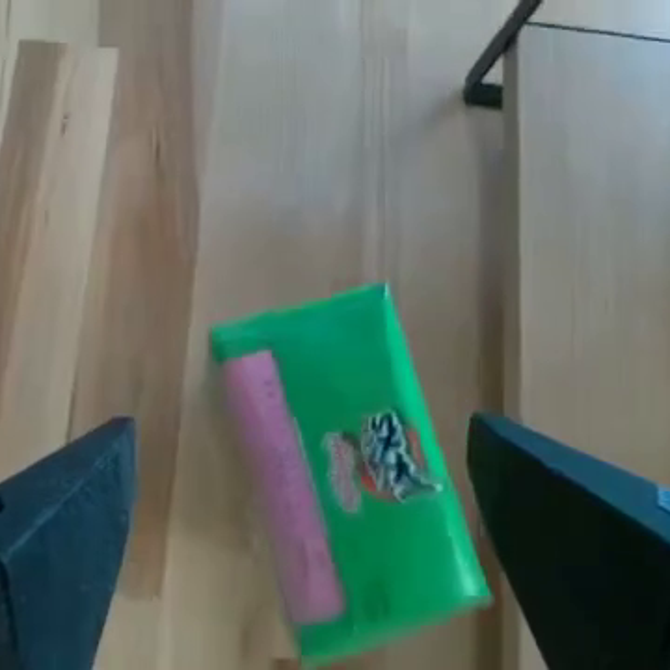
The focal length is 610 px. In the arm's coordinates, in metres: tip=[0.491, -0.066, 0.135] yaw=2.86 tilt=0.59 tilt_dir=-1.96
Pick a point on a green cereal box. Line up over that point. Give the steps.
Green cereal box: at (350, 471)
Where the gripper would land: (285, 448)
Error right in the image ≈ 0.015 m
Error up in the image ≈ -0.006 m
Image right, in the arm's axes = (cos(yaw), sin(yaw)) = (cos(2.86), sin(2.86)) = (-0.961, 0.278)
Image up, in the arm's axes = (-sin(yaw), cos(yaw)) = (-0.278, -0.961)
Move = error right × image right + error up × image up = 0.015 × (-0.961, 0.278) + (-0.006) × (-0.278, -0.961) = (-0.013, 0.010) m
Goal = tip + move = (0.491, -0.066) + (-0.013, 0.010) = (0.478, -0.056) m
Distance to move = √((-0.013)² + 0.010²) = 0.016 m
Lined up before the move (within 0.02 m)? 0.016 < 0.02, so yes
